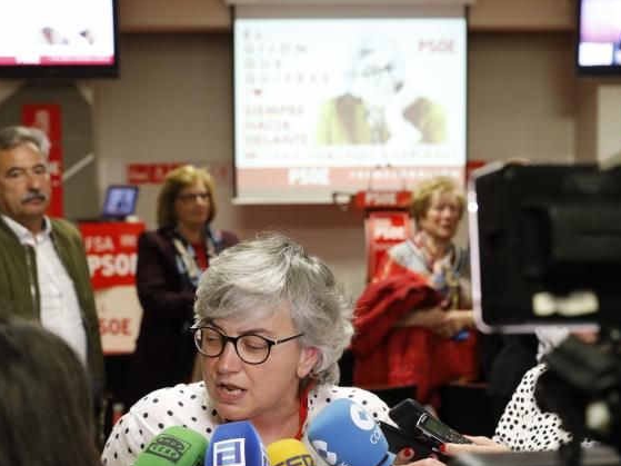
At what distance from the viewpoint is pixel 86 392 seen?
111 centimetres

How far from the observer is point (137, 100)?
803cm

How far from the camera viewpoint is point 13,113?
7.34 m

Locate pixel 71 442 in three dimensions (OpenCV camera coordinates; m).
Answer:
(-0.25, 0.22, 1.06)

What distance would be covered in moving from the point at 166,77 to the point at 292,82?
117 centimetres

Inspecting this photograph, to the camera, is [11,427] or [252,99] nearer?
[11,427]

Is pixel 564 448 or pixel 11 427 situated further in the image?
pixel 11 427

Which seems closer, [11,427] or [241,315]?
[11,427]

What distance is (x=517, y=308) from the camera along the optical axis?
845 mm

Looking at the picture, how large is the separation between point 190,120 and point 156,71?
47 centimetres

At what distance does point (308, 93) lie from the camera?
7470 mm

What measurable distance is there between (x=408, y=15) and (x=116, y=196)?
251 centimetres

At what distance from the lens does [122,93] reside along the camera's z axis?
26.3 ft

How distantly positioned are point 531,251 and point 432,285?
142 inches

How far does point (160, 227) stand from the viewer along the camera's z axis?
15.6ft

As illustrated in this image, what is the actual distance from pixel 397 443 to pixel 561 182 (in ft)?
3.18

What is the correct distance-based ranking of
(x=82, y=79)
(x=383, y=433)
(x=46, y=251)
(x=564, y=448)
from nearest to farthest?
(x=564, y=448) → (x=383, y=433) → (x=46, y=251) → (x=82, y=79)

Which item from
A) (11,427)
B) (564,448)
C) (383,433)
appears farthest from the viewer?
(383,433)

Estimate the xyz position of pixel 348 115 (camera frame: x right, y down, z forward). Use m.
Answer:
(0.28, -0.87, 7.51)

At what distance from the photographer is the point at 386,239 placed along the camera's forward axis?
615 centimetres

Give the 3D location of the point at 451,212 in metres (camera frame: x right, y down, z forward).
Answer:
(0.65, -0.09, 4.66)

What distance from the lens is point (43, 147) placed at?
3.99 m

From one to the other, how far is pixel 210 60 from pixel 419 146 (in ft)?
6.04
